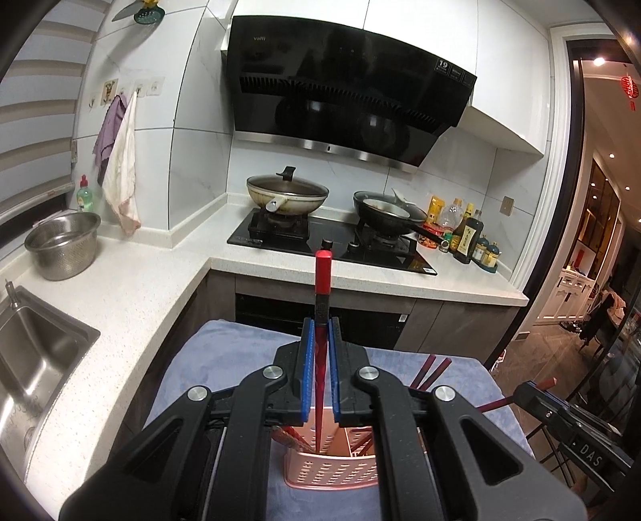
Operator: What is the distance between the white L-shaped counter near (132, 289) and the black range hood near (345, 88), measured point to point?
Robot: Straight line: 35.3 inches.
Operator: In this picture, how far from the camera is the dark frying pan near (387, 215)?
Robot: I'd estimate 34.6 inches.
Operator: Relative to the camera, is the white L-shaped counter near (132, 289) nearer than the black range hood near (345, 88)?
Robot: Yes.
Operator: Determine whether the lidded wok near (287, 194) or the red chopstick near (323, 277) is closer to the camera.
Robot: The red chopstick sits closer.
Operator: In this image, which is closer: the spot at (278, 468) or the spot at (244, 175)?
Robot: the spot at (278, 468)
